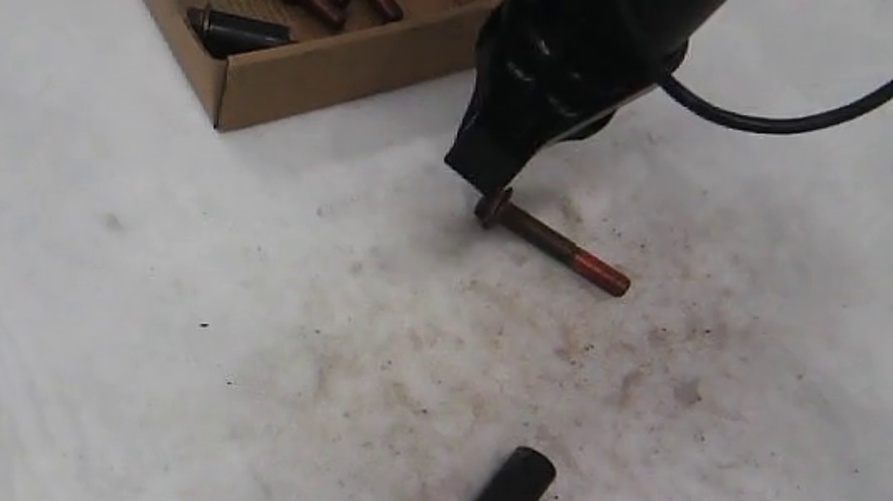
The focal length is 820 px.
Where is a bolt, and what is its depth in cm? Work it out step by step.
Pixel: (494, 211)
Edge pixels: (482, 197), (616, 296)
Size in pixels = √((616 − 482)² + (296 − 197)²) = 167 px
Physical size ≈ 7.3 cm
Depth = focal length × physical size ÷ size in pixels = 820 × 7.3 ÷ 167 = 35.8 cm
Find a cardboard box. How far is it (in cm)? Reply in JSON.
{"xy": [371, 57], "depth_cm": 35.0}
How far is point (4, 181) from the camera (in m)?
0.314
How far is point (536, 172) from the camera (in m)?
0.382
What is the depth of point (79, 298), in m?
0.301
